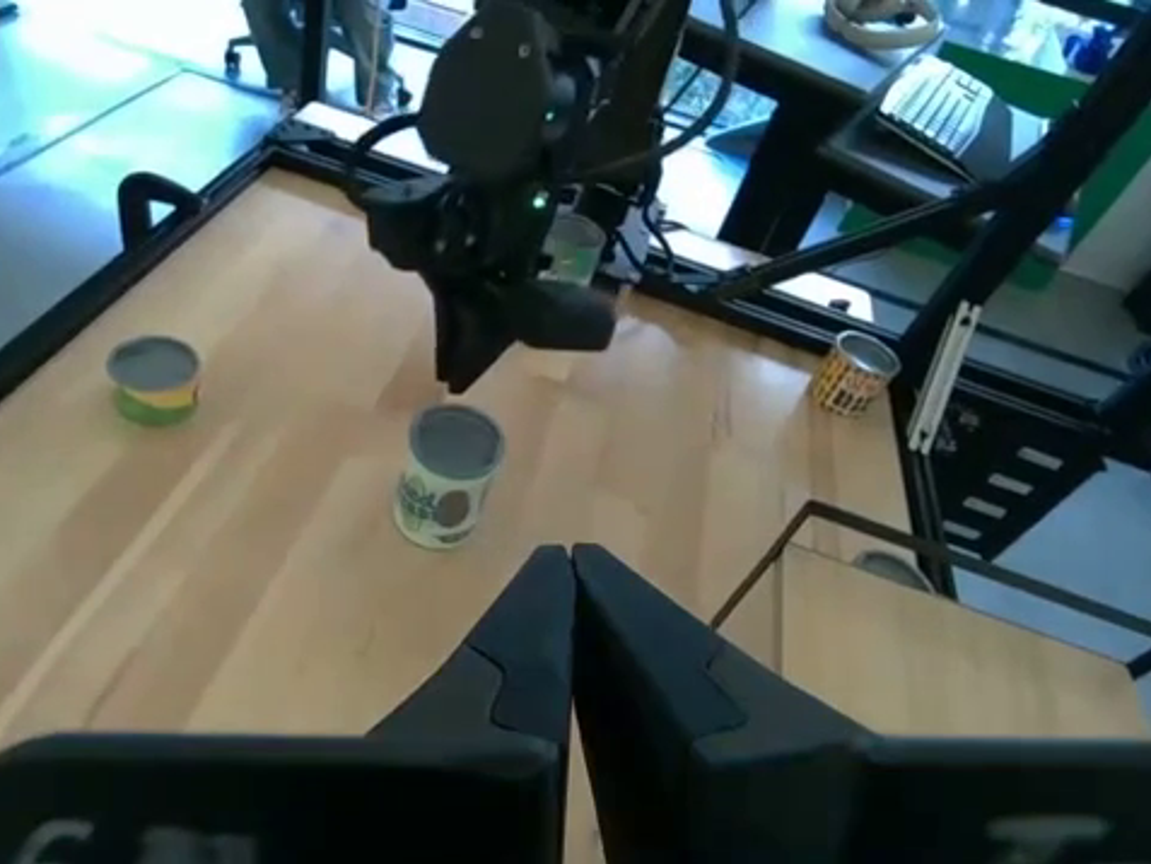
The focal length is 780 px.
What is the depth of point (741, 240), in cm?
126.2
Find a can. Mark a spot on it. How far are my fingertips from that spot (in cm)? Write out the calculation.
Where the fingertips would meet: pixel (559, 579), depth ≈ 11.0 cm
Can: pixel (155, 363), depth ≈ 58.2 cm
Ahead = object depth - fingertip depth = 58.2 - 11.0 = 47.2 cm
Right of the fingertips ≈ -25.8 cm
Down from the fingertips ≈ -7.9 cm
Total distance = sqrt(ahead^2 + right^2 + down^2) = sqrt(47.2^2 + (-25.8)^2 + (-7.9)^2) = 54.4 cm
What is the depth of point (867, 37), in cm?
118.5
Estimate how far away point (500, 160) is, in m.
0.374
